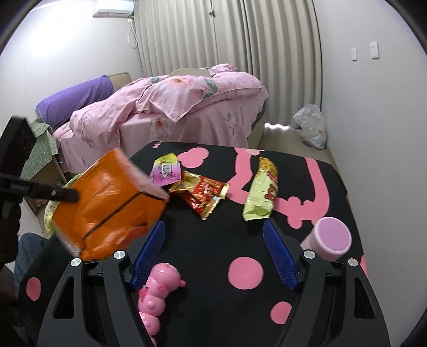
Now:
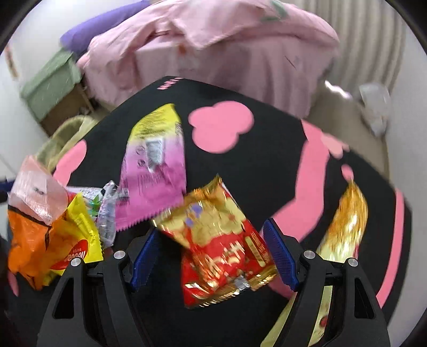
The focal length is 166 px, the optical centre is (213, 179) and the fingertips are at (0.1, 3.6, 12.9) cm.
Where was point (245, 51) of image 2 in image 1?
[197, 119]
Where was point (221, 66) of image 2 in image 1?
[185, 130]
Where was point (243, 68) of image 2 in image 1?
[197, 129]
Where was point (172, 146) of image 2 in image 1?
[175, 166]
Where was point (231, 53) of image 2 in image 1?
[190, 121]
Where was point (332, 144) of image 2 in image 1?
[253, 151]
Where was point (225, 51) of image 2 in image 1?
[187, 121]
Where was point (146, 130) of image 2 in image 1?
[162, 161]
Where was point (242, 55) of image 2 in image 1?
[196, 122]
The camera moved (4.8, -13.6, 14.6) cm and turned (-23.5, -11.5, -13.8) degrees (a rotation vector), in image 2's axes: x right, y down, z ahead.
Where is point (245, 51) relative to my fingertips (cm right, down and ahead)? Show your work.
Match in image 1: (197, 119)
Lens distortion: too large to triangulate
Depth by eye ~ 20.4 cm
Right of the camera ~ 5.2 cm
Down from the camera ~ -20.6 cm
From the fingertips = (right, down, depth) - fingertips = (5.2, -20.6, 20.4) - (0.1, 3.6, 12.9) = (5.1, -24.2, 7.5) cm
Between the fingers? no
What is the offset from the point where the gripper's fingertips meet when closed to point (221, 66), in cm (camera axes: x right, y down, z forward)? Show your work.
Match in image 1: (185, 130)
Lens distortion: too large to triangulate
Depth by eye ~ 23.6 cm
Right of the camera ~ 1.2 cm
Down from the camera ~ -19.6 cm
From the fingertips = (right, down, depth) - fingertips = (1.2, -19.6, 23.6) - (0.1, 3.6, 12.9) = (1.1, -23.2, 10.7) cm
Between the fingers? no
